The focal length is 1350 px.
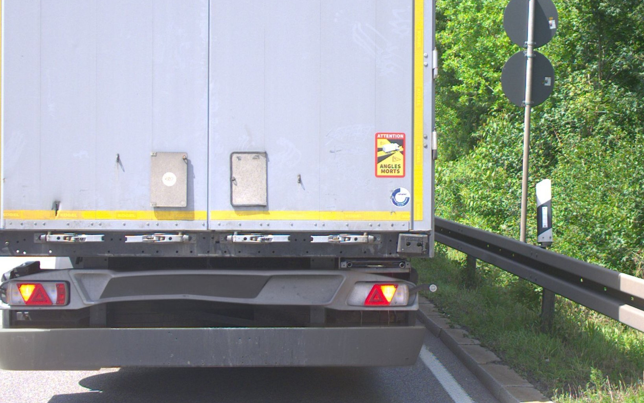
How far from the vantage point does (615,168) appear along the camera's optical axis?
17.7m

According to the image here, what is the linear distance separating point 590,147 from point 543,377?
11.2 m

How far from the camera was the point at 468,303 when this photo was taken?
1348 cm

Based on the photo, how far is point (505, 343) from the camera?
10.6 metres

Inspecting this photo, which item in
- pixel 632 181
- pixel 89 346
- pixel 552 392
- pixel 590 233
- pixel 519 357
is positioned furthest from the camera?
pixel 632 181

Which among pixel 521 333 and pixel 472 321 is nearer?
pixel 521 333

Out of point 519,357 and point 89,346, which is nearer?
point 89,346

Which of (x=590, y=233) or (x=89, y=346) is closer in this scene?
(x=89, y=346)

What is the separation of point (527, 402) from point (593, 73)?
45.3 feet

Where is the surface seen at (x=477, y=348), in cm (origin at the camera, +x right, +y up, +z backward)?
(122, -114, -1057)

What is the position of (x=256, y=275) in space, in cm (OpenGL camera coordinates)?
(-57, -64, -1172)

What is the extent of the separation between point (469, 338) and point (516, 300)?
246 centimetres

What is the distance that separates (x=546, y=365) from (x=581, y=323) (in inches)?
65.5

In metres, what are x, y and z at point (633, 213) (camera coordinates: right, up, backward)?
(3.70, -0.14, -16.01)

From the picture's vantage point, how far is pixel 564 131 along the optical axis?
21.2 meters

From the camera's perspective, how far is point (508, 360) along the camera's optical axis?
9.82 metres

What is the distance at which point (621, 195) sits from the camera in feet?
57.0

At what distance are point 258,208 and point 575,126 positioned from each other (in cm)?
1411

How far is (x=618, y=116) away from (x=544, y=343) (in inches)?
393

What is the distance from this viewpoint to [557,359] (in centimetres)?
980

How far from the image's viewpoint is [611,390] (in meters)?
8.37

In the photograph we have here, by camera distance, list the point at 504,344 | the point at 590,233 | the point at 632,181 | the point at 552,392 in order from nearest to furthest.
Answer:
1. the point at 552,392
2. the point at 504,344
3. the point at 590,233
4. the point at 632,181

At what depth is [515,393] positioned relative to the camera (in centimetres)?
853
